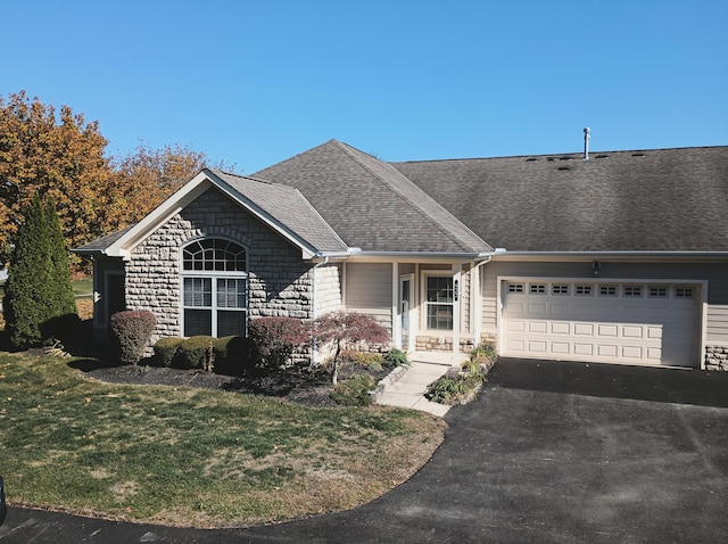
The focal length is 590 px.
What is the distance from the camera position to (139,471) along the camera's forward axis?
805cm

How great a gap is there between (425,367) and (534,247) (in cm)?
459

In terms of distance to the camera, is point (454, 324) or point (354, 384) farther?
point (454, 324)

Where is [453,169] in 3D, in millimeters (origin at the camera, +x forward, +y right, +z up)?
(21938, 3341, 3852)

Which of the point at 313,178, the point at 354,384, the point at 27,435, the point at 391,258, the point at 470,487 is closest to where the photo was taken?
the point at 470,487

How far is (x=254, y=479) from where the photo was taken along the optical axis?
25.7 ft

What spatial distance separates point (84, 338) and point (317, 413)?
982 cm

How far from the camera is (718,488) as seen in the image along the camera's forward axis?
25.3ft

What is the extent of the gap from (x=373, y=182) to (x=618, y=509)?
1238 centimetres

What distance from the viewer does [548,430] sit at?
10188mm

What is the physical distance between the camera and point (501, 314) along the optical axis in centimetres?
1666

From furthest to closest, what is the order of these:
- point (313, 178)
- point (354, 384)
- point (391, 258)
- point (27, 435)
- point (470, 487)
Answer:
1. point (313, 178)
2. point (391, 258)
3. point (354, 384)
4. point (27, 435)
5. point (470, 487)

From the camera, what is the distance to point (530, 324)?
16.6 meters

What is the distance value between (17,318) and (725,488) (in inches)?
658

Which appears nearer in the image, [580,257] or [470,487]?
[470,487]

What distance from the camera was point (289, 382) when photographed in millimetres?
12734

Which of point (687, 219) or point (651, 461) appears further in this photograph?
point (687, 219)

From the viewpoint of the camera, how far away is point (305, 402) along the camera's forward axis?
38.0ft

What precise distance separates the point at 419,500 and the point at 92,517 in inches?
153

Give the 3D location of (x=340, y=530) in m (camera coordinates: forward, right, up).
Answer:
(6.54, -0.26, -2.89)

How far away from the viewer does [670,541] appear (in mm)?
6320

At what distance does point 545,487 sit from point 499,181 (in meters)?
14.2

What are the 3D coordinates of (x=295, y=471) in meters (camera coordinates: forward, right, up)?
(8.10, -0.95, -2.76)
